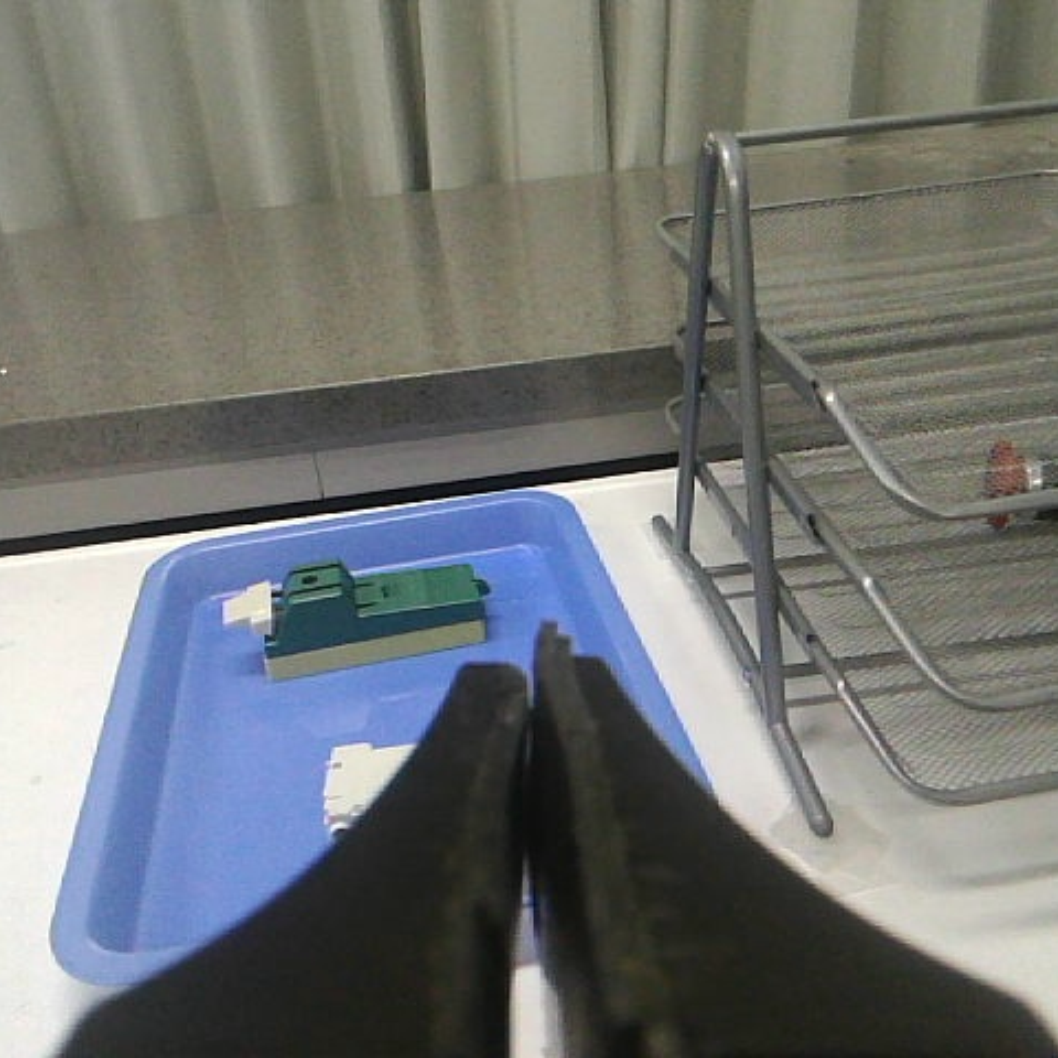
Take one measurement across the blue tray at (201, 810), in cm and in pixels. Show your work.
Actual span ≈ 26.3 cm
Opposite edges: (87, 790), (617, 597)
Span in the image = √((617 − 87)² + (790 − 597)²) = 564 px
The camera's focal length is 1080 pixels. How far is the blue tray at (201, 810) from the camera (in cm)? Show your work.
Distance from the camera = focal length × actual span ÷ span in the image = 1080 × 26.3 ÷ 564 = 50.4 cm
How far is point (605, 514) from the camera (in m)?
0.705
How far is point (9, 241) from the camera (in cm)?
107.7
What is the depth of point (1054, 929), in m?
0.409
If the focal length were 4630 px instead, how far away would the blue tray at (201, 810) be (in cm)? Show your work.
Distance from the camera = focal length × actual span ÷ span in the image = 4630 × 26.3 ÷ 564 = 215.9 cm
